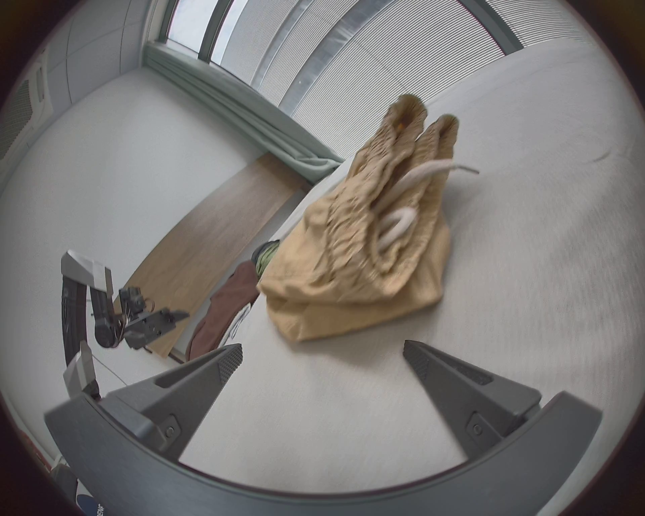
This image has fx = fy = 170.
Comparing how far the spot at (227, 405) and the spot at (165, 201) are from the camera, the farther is the spot at (165, 201).
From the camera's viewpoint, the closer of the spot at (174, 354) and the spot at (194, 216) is the spot at (174, 354).
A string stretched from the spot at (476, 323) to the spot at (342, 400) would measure 0.07 metres.
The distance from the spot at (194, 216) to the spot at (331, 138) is 0.99 metres.
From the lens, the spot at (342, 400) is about 0.08 metres away.
